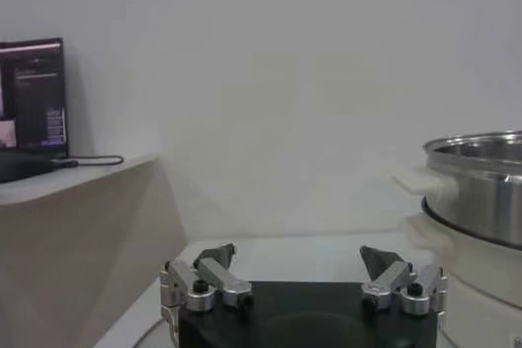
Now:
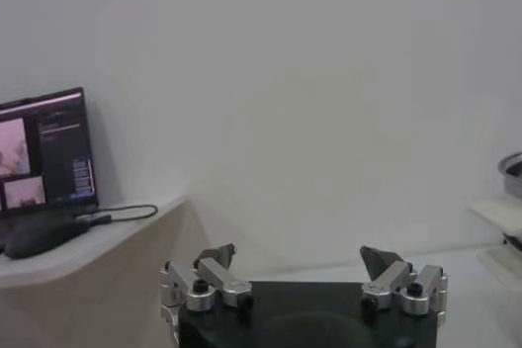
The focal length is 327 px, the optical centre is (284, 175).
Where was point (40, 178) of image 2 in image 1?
[12, 122]
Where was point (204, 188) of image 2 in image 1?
[173, 149]
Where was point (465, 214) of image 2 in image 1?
[410, 197]
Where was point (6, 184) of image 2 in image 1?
out of view
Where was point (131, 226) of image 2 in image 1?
[98, 171]
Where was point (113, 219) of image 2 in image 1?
[80, 164]
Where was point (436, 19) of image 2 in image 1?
[404, 14]
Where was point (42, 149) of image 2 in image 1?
[16, 94]
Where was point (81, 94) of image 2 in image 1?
[60, 44]
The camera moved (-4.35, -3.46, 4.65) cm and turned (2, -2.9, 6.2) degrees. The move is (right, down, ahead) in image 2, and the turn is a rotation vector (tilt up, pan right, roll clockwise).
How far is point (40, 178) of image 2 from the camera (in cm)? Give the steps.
Match in image 1: (12, 122)
Lens distortion: small
Corrected for the turn = (12, 122) rotated by (-2, 2.9, -6.2) degrees = (36, 163)
Disparity in y = 163 - 178 = -15 px
Pixels from centre = 163 - 175 = -12 px
Depth = (focal length · move down - pixels from centre · move ahead) / disparity = (327 · (-3.46) - (-12) · 4.65) / (-15) = (-1131.42 - (-55.8)) / (-15) = -1075.62 / (-15) = 71.7 cm
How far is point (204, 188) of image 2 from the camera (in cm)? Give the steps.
Match in image 1: (173, 149)
Lens distortion: small
Corrected for the turn = (173, 149) rotated by (-2, 2.9, -6.2) degrees = (190, 172)
Disparity in y = 172 - 188 = -16 px
Pixels from centre = 172 - 175 = -3 px
Depth = (focal length · move down - pixels from centre · move ahead) / disparity = (327 · (-3.46) - (-3) · 4.65) / (-16) = (-1131.42 - (-13.95)) / (-16) = -1117.47 / (-16) = 69.8 cm
